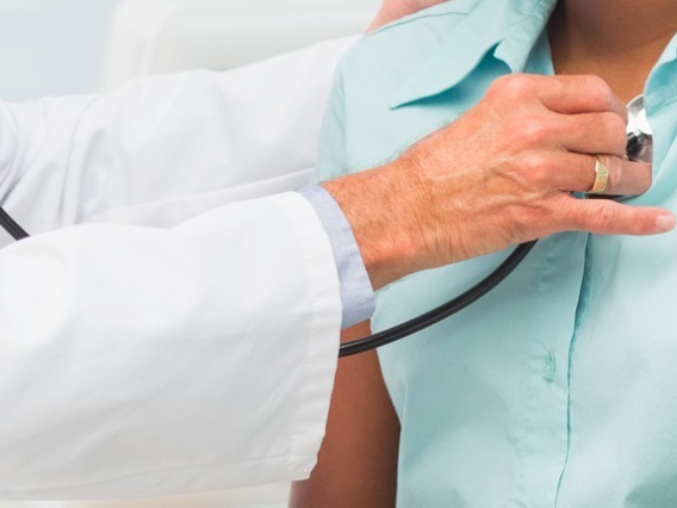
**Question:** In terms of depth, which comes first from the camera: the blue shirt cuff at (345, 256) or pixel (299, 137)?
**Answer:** the blue shirt cuff at (345, 256)

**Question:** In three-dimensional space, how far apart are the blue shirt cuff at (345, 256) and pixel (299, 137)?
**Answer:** 0.383 m

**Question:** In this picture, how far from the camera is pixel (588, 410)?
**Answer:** 1.166 m

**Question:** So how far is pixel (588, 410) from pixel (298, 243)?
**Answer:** 0.183 m

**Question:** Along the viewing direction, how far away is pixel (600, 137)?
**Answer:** 1.125 m

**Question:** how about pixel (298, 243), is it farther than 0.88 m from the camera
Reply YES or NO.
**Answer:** YES

